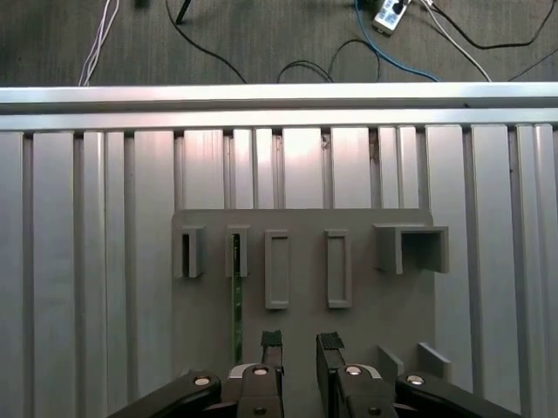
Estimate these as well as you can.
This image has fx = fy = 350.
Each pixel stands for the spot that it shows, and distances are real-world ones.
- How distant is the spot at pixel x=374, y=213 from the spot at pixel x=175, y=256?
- The distance is about 0.155m.
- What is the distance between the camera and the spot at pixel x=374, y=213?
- The depth is 0.274m.
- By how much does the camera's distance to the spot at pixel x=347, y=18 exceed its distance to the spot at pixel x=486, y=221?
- Around 0.859m, I think.
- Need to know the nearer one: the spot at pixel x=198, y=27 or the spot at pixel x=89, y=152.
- Should be the spot at pixel x=89, y=152.
